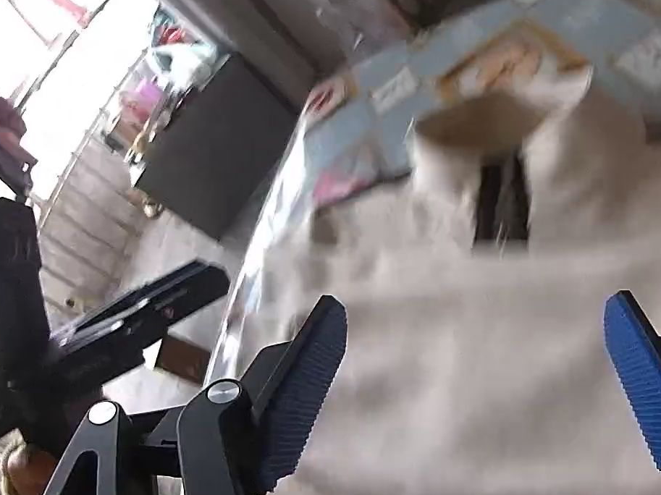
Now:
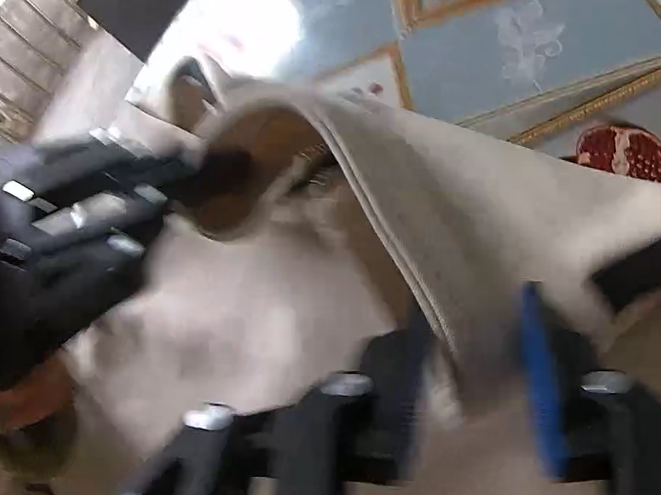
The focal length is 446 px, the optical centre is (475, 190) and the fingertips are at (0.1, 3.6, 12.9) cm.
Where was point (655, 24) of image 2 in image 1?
[635, 93]
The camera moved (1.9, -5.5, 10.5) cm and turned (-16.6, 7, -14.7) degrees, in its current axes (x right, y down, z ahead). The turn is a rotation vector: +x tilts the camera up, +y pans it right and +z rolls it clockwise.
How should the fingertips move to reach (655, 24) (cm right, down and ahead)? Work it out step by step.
Match in image 1: (635, 93)
Lens distortion: too large to triangulate
Depth by eye ≈ 21.4 cm
Right of the camera ≈ 9.7 cm
Down from the camera ≈ -8.9 cm
From the fingertips = (right, down, depth) − fingertips = (9.7, -8.9, 21.4) − (0.1, 3.6, 12.9) = (9.6, -12.5, 8.5) cm
Would closing now pinch that exact spot? no
